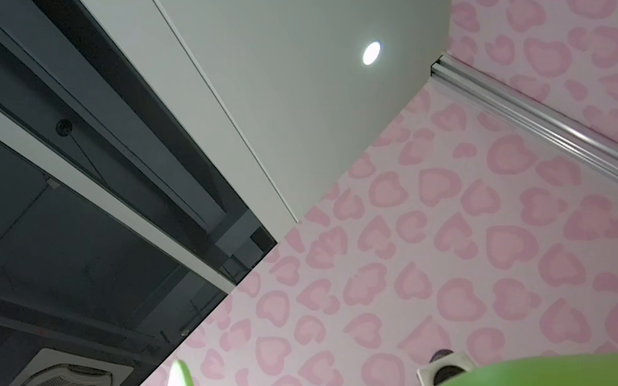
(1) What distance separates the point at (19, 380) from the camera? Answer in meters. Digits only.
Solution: 2.18
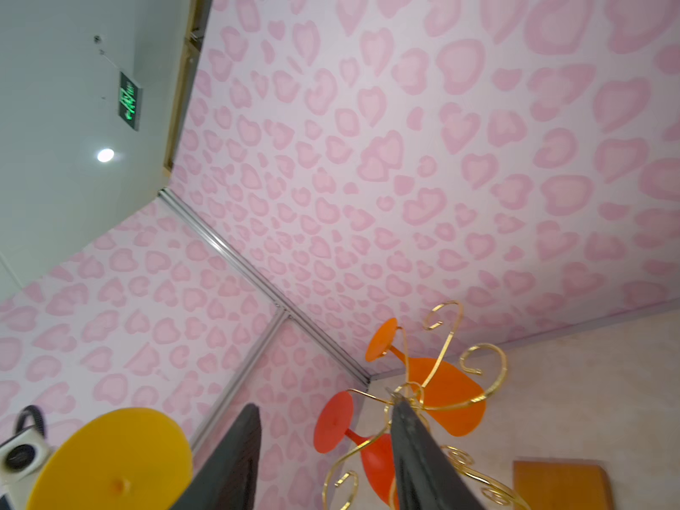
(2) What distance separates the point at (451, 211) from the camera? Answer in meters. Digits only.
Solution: 0.60
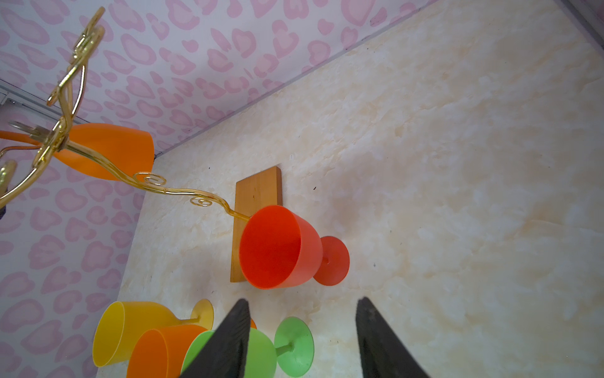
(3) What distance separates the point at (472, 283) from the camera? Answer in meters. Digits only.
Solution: 0.26
